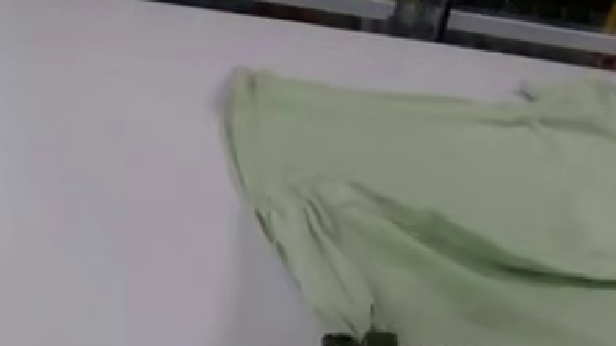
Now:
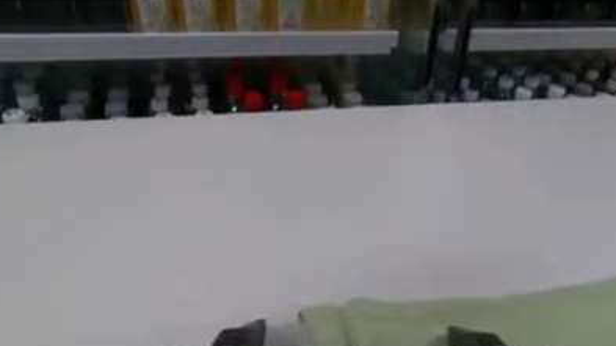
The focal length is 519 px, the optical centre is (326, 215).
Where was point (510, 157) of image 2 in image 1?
[404, 65]
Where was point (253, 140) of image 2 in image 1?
[238, 25]
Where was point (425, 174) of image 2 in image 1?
[340, 61]
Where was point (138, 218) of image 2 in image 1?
[155, 43]
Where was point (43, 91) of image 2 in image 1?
hidden
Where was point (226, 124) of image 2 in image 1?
[224, 15]
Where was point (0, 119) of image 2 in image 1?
hidden
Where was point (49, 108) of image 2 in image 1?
hidden
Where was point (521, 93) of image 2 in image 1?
hidden
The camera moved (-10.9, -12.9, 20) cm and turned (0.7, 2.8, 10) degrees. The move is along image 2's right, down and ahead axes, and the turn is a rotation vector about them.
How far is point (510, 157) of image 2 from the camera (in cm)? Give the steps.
Same point in image 1: (404, 65)
Lens distortion: small
With the camera's turn undone = (404, 65) rotated by (-0.7, -2.8, -10) degrees = (352, 64)
Parallax in x = 352 - 510 = -158 px
Pixels from centre = 352 - 326 = 26 px
Depth = (focal length * move right - pixels from centre * move ahead) / parallax = (519 * (-10.9) - 26 * 20) / (-158) = (-5657.1 - 520) / (-158) = -6177.1 / (-158) = 39.1 cm
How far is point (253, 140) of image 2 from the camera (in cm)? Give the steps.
Same point in image 1: (238, 25)
Lens distortion: small
With the camera's turn undone = (238, 25) rotated by (-0.7, -2.8, -10) degrees = (181, 51)
Parallax in y = 51 - 140 = -89 px
Pixels from centre = 51 - 215 = -164 px
Depth = (focal length * move down - pixels from centre * move ahead) / parallax = (519 * (-12.9) - (-164) * 20) / (-89) = (-6695.1 - (-3280)) / (-89) = -3415.1 / (-89) = 38.4 cm
